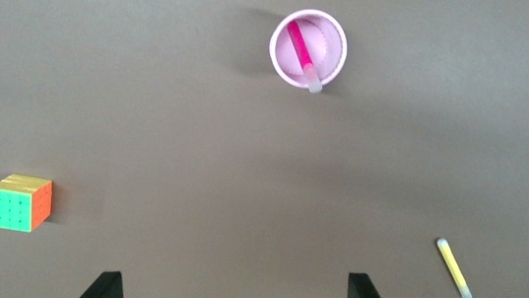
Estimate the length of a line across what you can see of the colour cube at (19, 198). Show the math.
Actual size ≈ 8.3 cm
Edges: (17, 230), (21, 174)
Apparent size = √((21 − 17)² + (230 − 174)²) = 56 px
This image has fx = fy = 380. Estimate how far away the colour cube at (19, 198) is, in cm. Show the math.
Depth = focal length × actual size / apparent size = 380 × 8.3 / 56 = 56.3 cm
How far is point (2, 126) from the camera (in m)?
0.56
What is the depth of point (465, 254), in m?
0.64
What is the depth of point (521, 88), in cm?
56.6
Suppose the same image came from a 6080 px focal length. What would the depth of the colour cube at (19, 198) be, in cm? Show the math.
Depth = focal length × actual size / apparent size = 6080 × 8.3 / 56 = 901.1 cm
